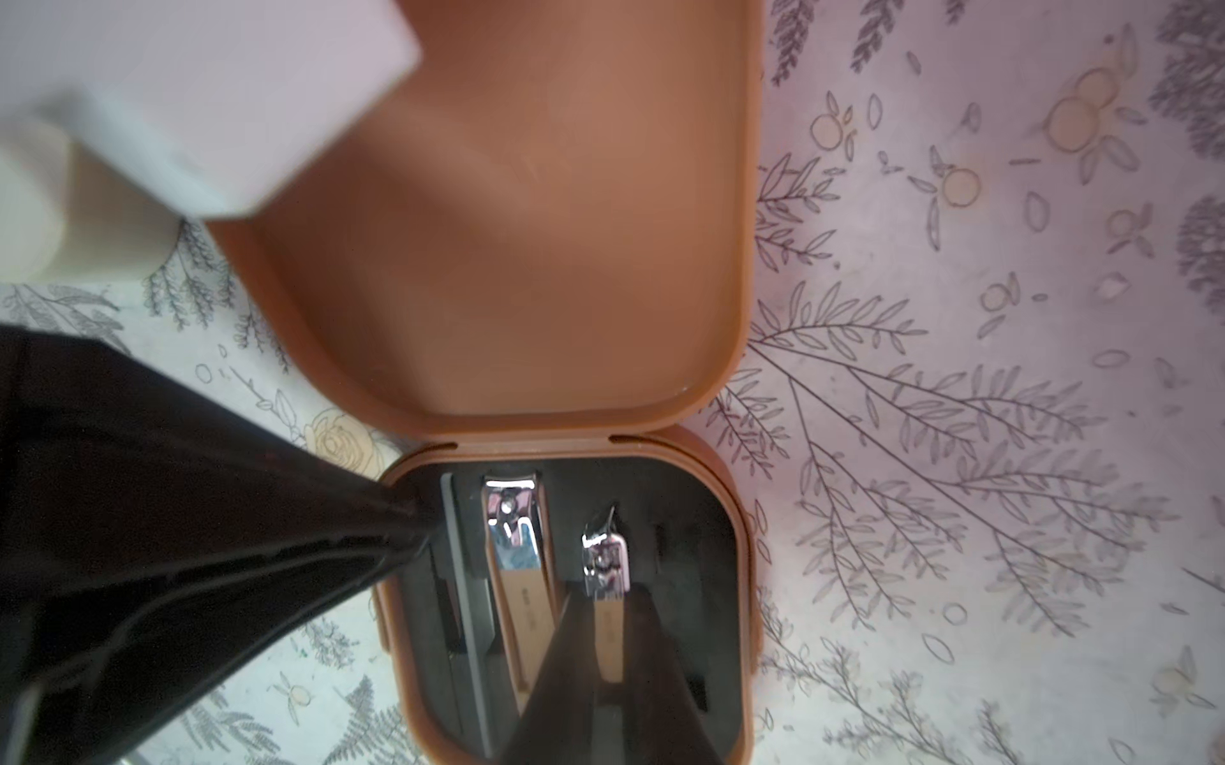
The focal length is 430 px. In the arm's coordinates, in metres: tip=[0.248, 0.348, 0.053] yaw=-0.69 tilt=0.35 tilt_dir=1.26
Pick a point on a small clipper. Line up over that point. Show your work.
Small clipper: at (606, 553)
Where the gripper would land: (619, 561)
Offset right in the picture ≈ -0.003 m
Offset up in the picture ≈ 0.001 m
Picture right, in the arm's axes = (cos(yaw), sin(yaw)) = (cos(-0.69), sin(-0.69)) = (0.771, -0.637)
Picture up, in the arm's axes = (-sin(yaw), cos(yaw)) = (0.637, 0.771)
Move = offset right · picture right + offset up · picture up = -0.003 · (0.771, -0.637) + 0.001 · (0.637, 0.771) = (-0.002, 0.003) m
Goal = tip + move = (0.248, 0.348) + (-0.002, 0.003) = (0.246, 0.351) m
Distance to move = √((-0.002)² + 0.003²) = 0.004 m
Lined up before the move (within 0.02 m)? 0.004 < 0.02, so yes
